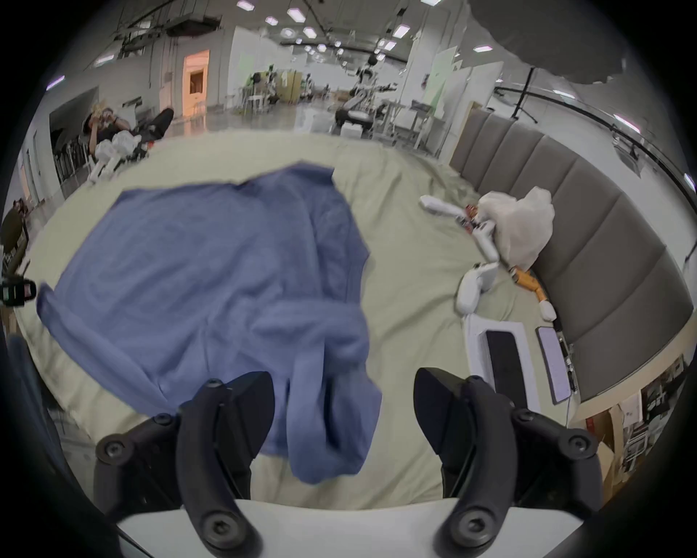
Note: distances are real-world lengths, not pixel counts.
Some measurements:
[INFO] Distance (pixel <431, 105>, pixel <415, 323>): 381.4 cm
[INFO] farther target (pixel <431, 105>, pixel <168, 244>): pixel <431, 105>
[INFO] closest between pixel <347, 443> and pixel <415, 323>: pixel <347, 443>
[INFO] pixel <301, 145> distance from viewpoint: 63.8 cm
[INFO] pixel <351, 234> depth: 33.4 cm
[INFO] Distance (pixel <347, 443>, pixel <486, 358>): 22.2 cm
